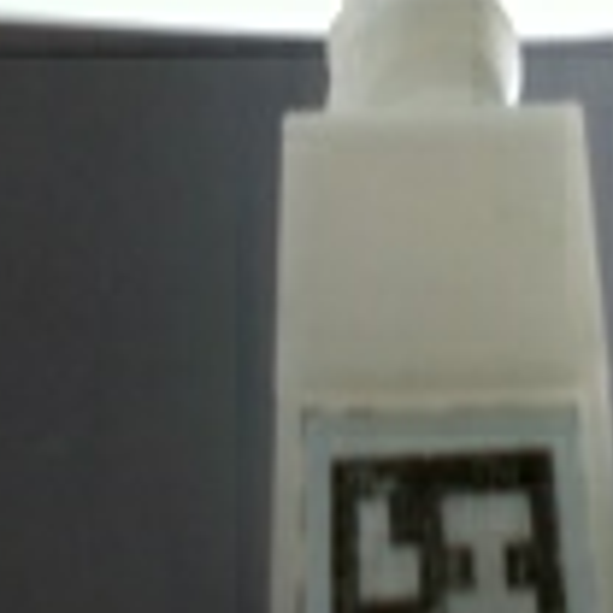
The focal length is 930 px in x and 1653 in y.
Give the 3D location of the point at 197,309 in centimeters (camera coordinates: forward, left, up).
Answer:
(27.5, 3.2, 0.0)

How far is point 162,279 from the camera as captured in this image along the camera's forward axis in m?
0.268

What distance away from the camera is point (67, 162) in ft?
0.795

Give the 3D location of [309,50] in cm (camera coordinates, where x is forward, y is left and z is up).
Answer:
(22.4, -0.1, 3.5)

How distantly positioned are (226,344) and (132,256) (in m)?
0.036

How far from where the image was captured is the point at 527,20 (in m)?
0.181

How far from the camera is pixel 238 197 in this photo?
0.250 m

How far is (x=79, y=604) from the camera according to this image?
1.200ft

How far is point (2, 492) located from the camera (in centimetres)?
32.3

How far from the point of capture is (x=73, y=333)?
27.9 cm

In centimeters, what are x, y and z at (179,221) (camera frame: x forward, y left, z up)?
(25.5, 3.4, 1.3)

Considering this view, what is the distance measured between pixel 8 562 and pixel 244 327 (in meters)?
0.120

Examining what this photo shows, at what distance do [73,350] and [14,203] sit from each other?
0.040 meters

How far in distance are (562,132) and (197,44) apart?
0.491ft

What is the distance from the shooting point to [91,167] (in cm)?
24.3

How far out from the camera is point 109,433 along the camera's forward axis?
307 millimetres
